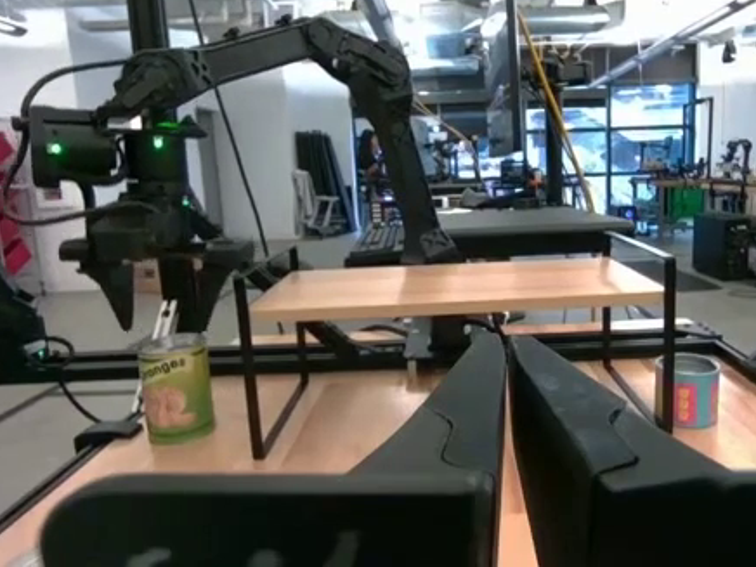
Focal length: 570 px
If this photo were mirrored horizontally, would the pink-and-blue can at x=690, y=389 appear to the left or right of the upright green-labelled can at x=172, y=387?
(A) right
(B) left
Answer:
B
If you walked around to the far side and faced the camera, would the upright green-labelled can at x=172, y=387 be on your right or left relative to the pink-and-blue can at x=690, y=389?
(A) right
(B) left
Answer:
A
